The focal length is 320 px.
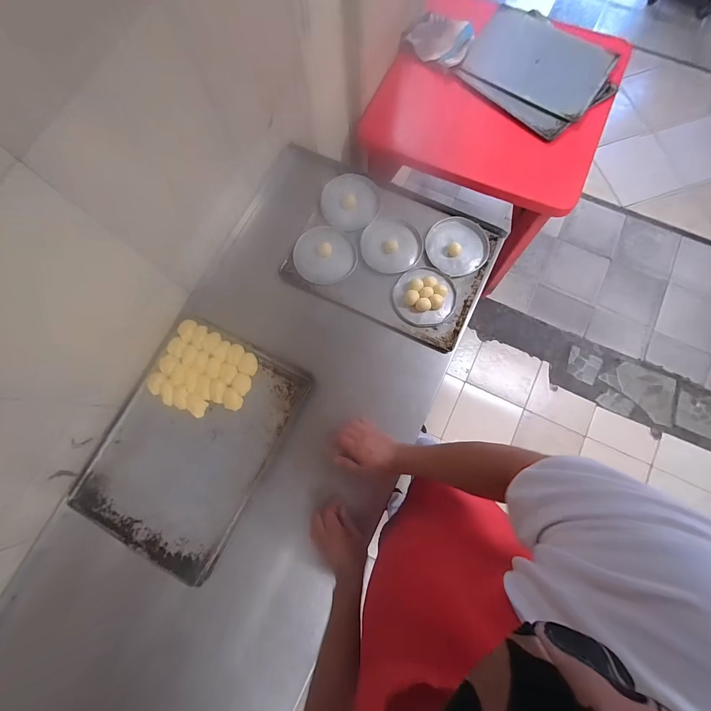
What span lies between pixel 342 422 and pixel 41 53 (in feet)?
2.390

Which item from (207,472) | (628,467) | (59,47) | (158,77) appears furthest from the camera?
(628,467)

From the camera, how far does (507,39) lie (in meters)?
1.111

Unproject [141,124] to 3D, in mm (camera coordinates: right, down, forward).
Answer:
(-342, -369, 511)

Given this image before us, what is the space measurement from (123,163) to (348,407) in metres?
0.613

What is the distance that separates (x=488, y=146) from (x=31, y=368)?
4.504ft

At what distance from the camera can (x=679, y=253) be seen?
64.91 inches

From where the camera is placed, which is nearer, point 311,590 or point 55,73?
point 55,73

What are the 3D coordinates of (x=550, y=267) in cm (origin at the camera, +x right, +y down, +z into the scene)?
(107.5, -48.6, 176.5)

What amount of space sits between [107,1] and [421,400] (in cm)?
78.4

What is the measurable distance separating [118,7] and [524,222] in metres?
1.167

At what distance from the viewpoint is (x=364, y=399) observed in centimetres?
75.6

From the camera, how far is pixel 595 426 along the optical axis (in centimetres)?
149.2

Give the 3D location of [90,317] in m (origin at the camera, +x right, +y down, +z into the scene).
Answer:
(-0.531, -0.077, 0.640)

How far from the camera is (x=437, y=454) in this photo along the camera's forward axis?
595 mm

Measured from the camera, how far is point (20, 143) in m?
0.381

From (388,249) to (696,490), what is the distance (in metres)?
1.821

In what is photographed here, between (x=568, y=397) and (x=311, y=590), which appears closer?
(x=311, y=590)

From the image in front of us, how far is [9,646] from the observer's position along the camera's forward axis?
0.697m

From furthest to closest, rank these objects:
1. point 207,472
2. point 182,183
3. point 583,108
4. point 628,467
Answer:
point 628,467 > point 583,108 > point 207,472 > point 182,183

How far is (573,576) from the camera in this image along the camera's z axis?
0.209 metres

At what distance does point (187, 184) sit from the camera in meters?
0.631

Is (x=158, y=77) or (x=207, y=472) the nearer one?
(x=158, y=77)
